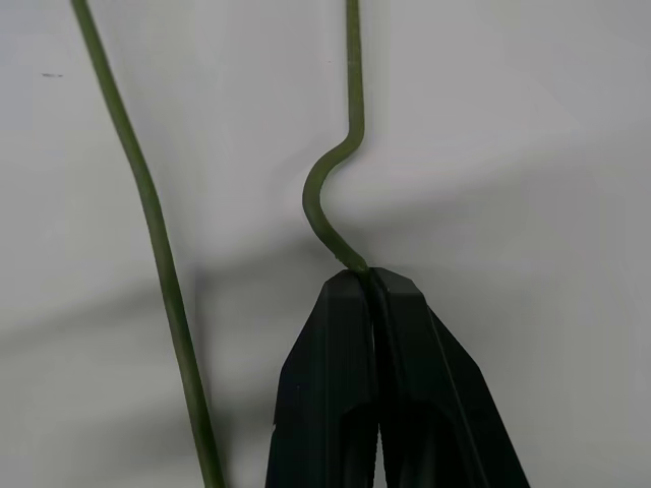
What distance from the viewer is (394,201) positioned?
0.335 ft

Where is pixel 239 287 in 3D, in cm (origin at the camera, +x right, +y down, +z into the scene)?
(-2.0, 1.1, 9.8)

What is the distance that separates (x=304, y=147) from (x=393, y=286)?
0.04m

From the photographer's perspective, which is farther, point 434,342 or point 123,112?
point 123,112

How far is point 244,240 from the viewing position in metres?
0.10

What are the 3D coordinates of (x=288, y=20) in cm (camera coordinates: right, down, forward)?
(-0.9, -6.1, 10.9)

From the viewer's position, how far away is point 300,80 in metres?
0.11

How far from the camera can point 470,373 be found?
2.61 inches

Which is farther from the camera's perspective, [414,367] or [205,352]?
[205,352]

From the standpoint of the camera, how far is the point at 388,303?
75 mm

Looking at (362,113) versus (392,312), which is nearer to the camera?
(392,312)

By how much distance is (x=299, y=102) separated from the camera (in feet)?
0.35

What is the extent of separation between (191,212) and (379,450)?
70 mm

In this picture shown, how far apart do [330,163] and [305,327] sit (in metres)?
0.04

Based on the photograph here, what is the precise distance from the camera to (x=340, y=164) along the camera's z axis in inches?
4.05

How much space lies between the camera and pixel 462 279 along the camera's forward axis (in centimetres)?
9.9

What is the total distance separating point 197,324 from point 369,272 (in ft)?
0.14

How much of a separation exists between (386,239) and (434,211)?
1.5cm

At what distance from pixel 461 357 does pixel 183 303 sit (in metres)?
0.06

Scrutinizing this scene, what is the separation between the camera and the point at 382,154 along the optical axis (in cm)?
10.4

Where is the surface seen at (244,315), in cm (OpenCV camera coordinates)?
(-1.8, 1.7, 9.7)
